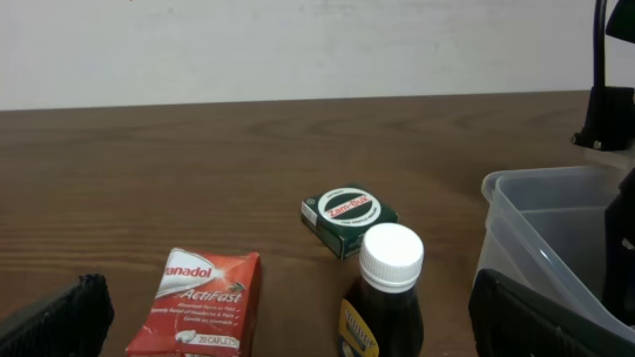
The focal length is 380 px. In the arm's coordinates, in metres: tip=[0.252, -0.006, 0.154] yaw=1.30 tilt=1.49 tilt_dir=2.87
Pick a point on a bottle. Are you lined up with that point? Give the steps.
Bottle: at (380, 330)
Spot straight below the gripper: below the picture
Error right in the picture ≈ 0.052 m
Error up in the picture ≈ 0.059 m
Picture right, in the arm's axes = (cos(yaw), sin(yaw)) = (cos(1.30), sin(1.30)) = (0.267, 0.964)
Picture up, in the arm's axes = (-sin(yaw), cos(yaw)) = (-0.964, 0.267)
Move = error right · picture right + error up · picture up = 0.052 · (0.267, 0.964) + 0.059 · (-0.964, 0.267) = (-0.043, 0.066) m
Goal = tip + move = (0.252, -0.006) + (-0.043, 0.066) = (0.209, 0.060) m
Distance to move = √((-0.043)² + 0.066²) = 0.079 m
Lined up (within 0.02 m)? 0.079 ≥ 0.02, so no
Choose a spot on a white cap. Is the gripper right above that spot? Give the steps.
White cap: at (391, 255)
Spot straight below the gripper: below the picture
Error right in the picture ≈ 0.053 m
Error up in the picture ≈ 0.068 m
Picture right, in the arm's axes = (cos(yaw), sin(yaw)) = (cos(1.30), sin(1.30)) = (0.267, 0.964)
Picture up, in the arm's axes = (-sin(yaw), cos(yaw)) = (-0.964, 0.267)
Move = error right · picture right + error up · picture up = 0.053 · (0.267, 0.964) + 0.068 · (-0.964, 0.267) = (-0.051, 0.069) m
Goal = tip + move = (0.252, -0.006) + (-0.051, 0.069) = (0.201, 0.063) m
Distance to move = √((-0.051)² + 0.069²) = 0.086 m
Lined up (within 0.02 m)? 0.086 ≥ 0.02, so no
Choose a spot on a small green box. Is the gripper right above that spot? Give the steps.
Small green box: at (344, 210)
Spot straight below the gripper: below the picture
Error right in the picture ≈ 0.056 m
Error up in the picture ≈ 0.205 m
Picture right, in the arm's axes = (cos(yaw), sin(yaw)) = (cos(1.30), sin(1.30)) = (0.267, 0.964)
Picture up, in the arm's axes = (-sin(yaw), cos(yaw)) = (-0.964, 0.267)
Move = error right · picture right + error up · picture up = 0.056 · (0.267, 0.964) + 0.205 · (-0.964, 0.267) = (-0.183, 0.109) m
Goal = tip + move = (0.252, -0.006) + (-0.183, 0.109) = (0.069, 0.103) m
Distance to move = √((-0.183)² + 0.109²) = 0.213 m
Lined up (within 0.02 m)? 0.213 ≥ 0.02, so no
